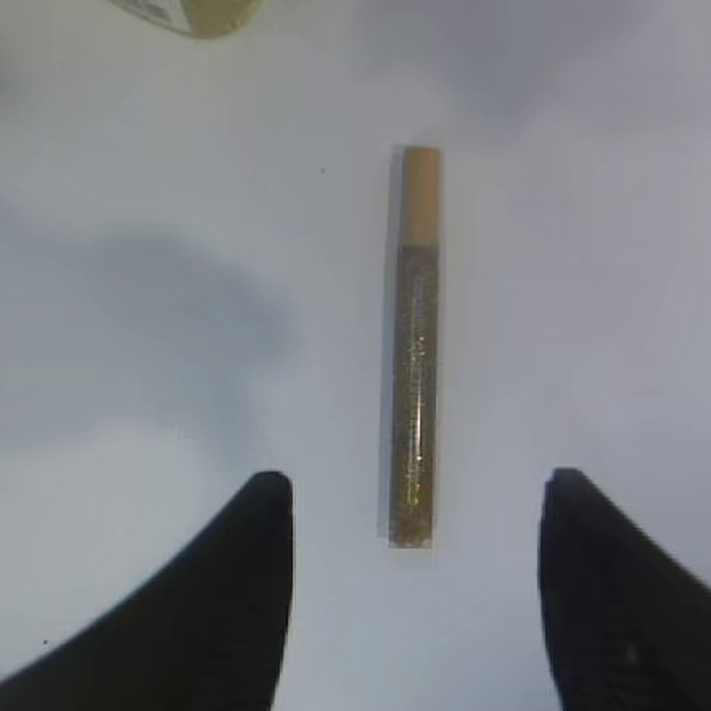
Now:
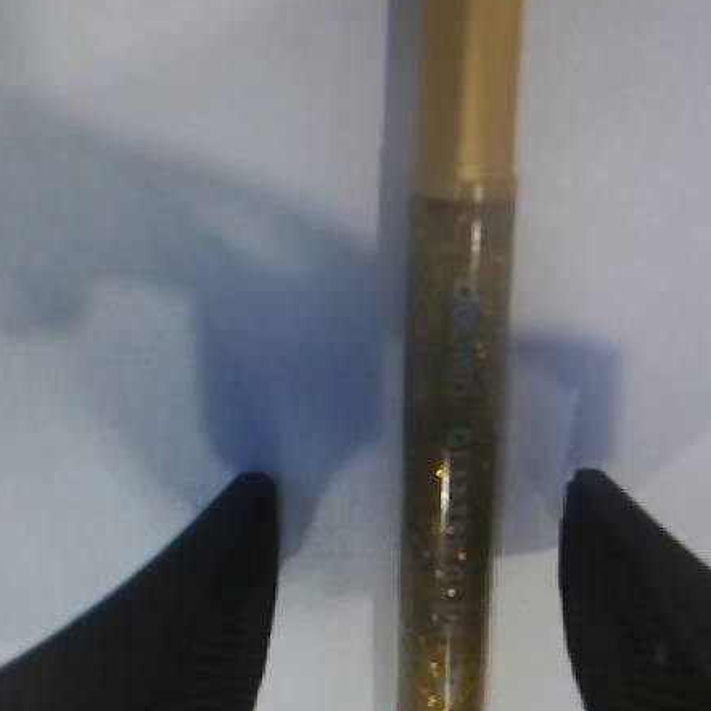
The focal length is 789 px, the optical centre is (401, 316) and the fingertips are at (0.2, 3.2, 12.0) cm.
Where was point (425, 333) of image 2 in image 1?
[403, 300]
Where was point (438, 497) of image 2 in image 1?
[408, 364]
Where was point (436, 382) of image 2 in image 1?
[408, 321]
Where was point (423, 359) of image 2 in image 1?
[402, 311]
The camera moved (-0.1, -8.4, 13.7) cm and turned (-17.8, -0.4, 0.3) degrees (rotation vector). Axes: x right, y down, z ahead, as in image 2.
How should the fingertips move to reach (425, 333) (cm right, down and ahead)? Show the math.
Same point in image 1: (403, 300)
Lens distortion: small
Without the rotation = (403, 300) rotated by (17.8, 0.4, -0.3) degrees = (408, 45)
Shift in y = 45 - 333 = -288 px
Pixels from centre = 45 - 316 = -271 px
Depth = (focal length * move down - pixels from centre * move ahead) / shift = (789 * (-8.4) - (-271) * 13.7) / (-288) = (-6627.6 - (-3712.7)) / (-288) = -2914.9 / (-288) = 10.1 cm
Right of the camera = (x - centre x) * depth / focal length = (425 - 401) * 10.1 / 789 = 0.3 cm
Down from the camera = (y - centre y) * depth / focal length = (333 - 316) * 10.1 / 789 = 0.2 cm
From the fingertips = (right, down, depth) - fingertips = (0.3, 0.2, 10.1) - (0.2, 3.2, 12.0) = (0.1, -3.0, -1.9) cm
Between the fingers? no
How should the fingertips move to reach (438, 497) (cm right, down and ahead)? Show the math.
Same point in image 1: (408, 364)
Lens distortion: small
Without the rotation = (408, 364) rotated by (17.8, 0.4, -0.3) degrees = (413, 115)
Shift in y = 115 - 497 = -382 px
Pixels from centre = 115 - 316 = -201 px
Depth = (focal length * move down - pixels from centre * move ahead) / shift = (789 * (-8.4) - (-201) * 13.7) / (-382) = (-6627.6 - (-2753.7)) / (-382) = -3873.9 / (-382) = 10.1 cm
Right of the camera = (x - centre x) * depth / focal length = (438 - 401) * 10.1 / 789 = 0.5 cm
Down from the camera = (y - centre y) * depth / focal length = (497 - 316) * 10.1 / 789 = 2.3 cm
From the fingertips = (right, down, depth) - fingertips = (0.5, 2.3, 10.1) - (0.2, 3.2, 12.0) = (0.3, -0.9, -1.9) cm
Between the fingers? maybe
